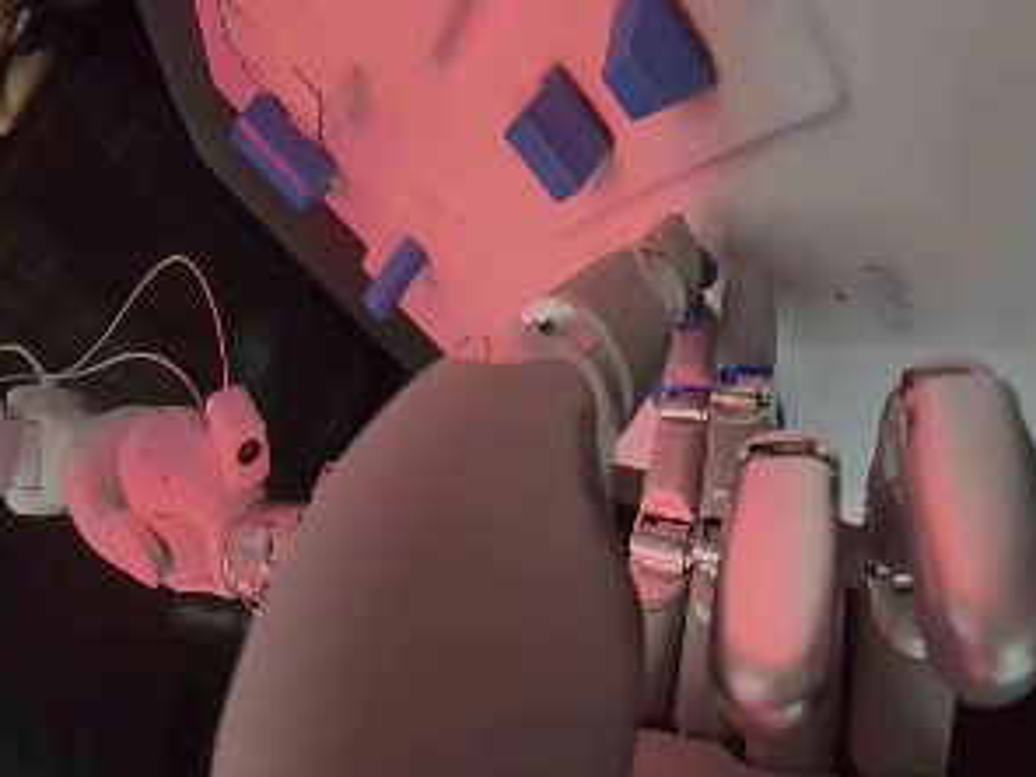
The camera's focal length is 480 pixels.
### How much is the width of the small blue block seen at <561, 141>, in cm? Number only.
2.1

### Along the viewing direction, how far away is the small blue block seen at <561, 141>, in cm? Number only.
10.6

